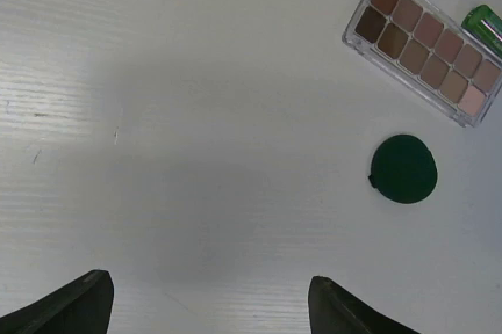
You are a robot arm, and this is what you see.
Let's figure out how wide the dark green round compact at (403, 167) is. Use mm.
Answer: 55mm.
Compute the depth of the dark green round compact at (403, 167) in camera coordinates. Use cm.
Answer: 34.4cm.
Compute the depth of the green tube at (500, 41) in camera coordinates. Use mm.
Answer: 327mm.
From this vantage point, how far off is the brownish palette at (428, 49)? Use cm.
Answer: 32.6cm.
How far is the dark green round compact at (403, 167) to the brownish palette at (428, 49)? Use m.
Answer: 0.086m.
